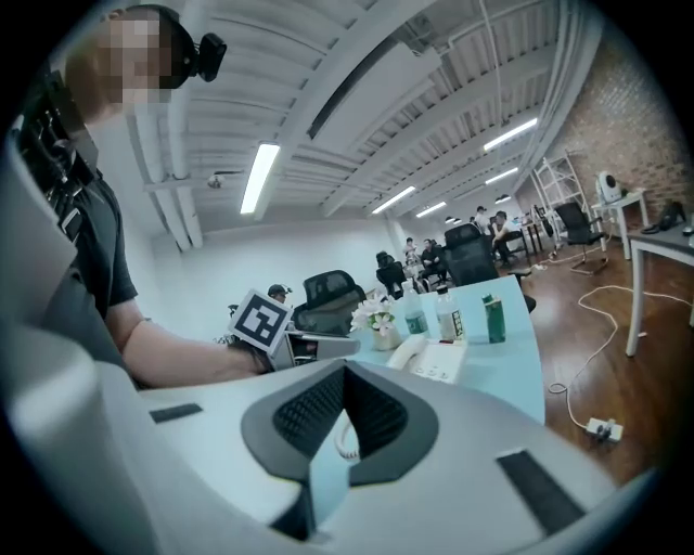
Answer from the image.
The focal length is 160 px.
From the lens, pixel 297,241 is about 3.22 m away.
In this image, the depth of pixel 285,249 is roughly 3.04 m.
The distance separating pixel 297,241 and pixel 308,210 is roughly 0.83 m.
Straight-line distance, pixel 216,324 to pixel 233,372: 2.84 m.
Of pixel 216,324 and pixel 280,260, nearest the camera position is pixel 216,324.
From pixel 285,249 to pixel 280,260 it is 0.25 m.
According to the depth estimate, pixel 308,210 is 3.52 m from the camera.
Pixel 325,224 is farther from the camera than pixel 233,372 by 3.53 m.
